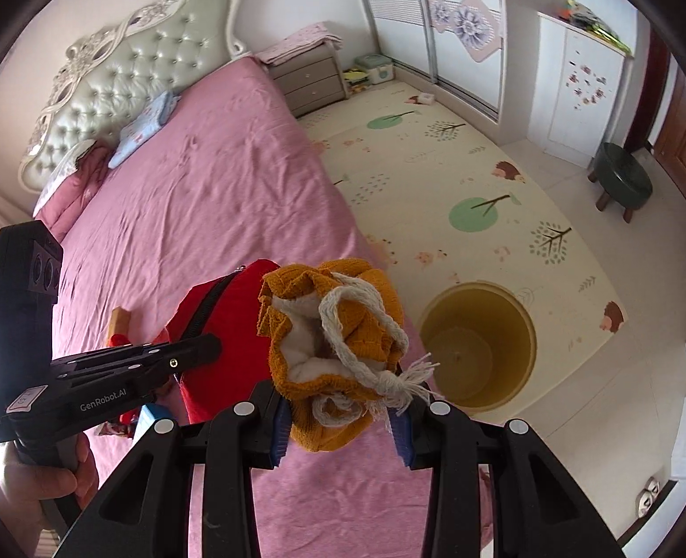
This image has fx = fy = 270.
Pixel 350,394 is at a depth of 8.5 cm.
Relative to the camera, pixel 500,268 sits at a depth of 81.9 cm.
The camera depth at pixel 375,155 is 118.5 cm.
Checking pixel 432,313 against pixel 368,511, the farther from the camera turns out to be pixel 432,313.
When pixel 181,258 and pixel 463,263 are compared by camera distance, the farther is pixel 463,263.
